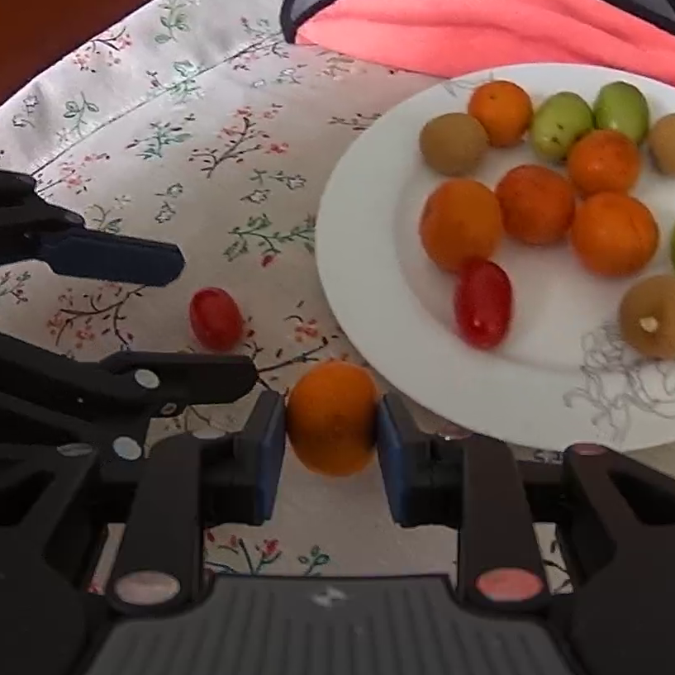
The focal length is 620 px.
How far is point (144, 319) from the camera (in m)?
0.25
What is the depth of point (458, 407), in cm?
18.4
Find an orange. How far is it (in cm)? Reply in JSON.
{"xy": [534, 197], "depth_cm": 21.6}
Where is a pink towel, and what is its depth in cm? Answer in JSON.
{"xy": [525, 14], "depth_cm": 29.6}
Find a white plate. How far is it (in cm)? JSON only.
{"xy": [563, 383], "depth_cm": 18.4}
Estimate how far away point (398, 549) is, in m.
0.17
